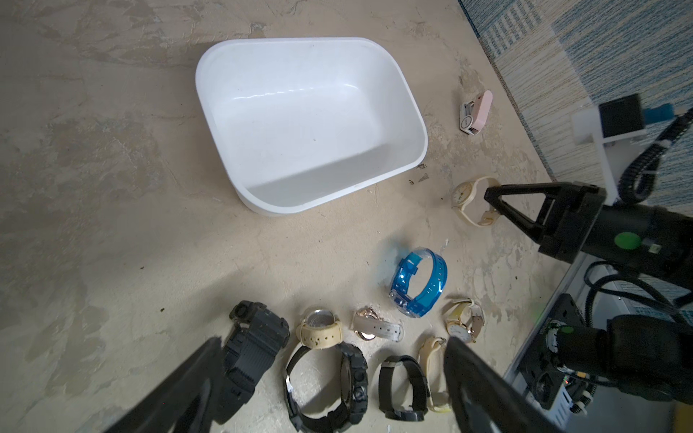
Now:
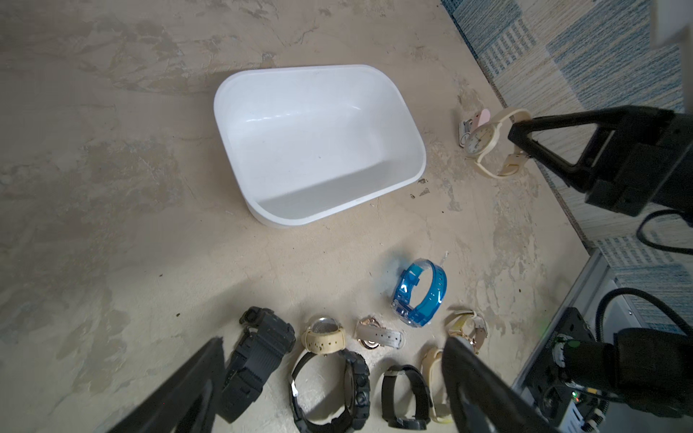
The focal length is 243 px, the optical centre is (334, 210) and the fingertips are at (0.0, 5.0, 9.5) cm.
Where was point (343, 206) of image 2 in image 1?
[340, 193]
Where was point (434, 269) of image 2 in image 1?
[434, 258]
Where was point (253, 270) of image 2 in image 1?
[244, 261]
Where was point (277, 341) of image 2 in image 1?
[270, 337]
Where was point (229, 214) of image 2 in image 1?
[217, 201]
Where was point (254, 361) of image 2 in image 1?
[245, 360]
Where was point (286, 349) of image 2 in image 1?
[279, 345]
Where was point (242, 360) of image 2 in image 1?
[233, 356]
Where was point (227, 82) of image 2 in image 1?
[210, 52]
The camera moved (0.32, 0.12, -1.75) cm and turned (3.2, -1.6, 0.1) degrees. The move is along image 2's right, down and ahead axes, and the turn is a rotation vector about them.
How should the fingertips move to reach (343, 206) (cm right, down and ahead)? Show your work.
In image 1: (340, 193)
Lens distortion: small
Corrected for the turn = (340, 193) rotated by (-3.2, 1.6, -0.1) degrees = (347, 207)
Disparity in x = 347 - 343 = 4 px, too small to triangulate
Depth by eye ≈ 24.6 cm
Right of the camera = (x - centre x) × depth / focal length = (343 - 334) × 24.6 / 243 = 0.9 cm
Down from the camera = (y - centre y) × depth / focal length = (206 - 210) × 24.6 / 243 = -0.4 cm
Offset = (right, down, depth) - fingertips = (0.9, -0.4, 24.6) - (0.0, 5.0, 9.5) = (0.9, -5.4, 15.1) cm
Between the fingers? no
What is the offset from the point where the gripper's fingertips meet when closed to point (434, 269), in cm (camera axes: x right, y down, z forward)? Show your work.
In image 1: (434, 258)
Lens distortion: small
Corrected for the turn = (434, 258) rotated by (-3.2, 1.6, -0.1) degrees = (443, 273)
Disparity in x = 443 - 434 = 9 px, too small to triangulate
Depth by eye ≈ 27.6 cm
Right of the camera ≈ 11.4 cm
Down from the camera ≈ 6.4 cm
Offset = (right, down, depth) - fingertips = (11.4, 6.4, 27.6) - (0.0, 5.0, 9.5) = (11.4, 1.4, 18.1) cm
Between the fingers? no
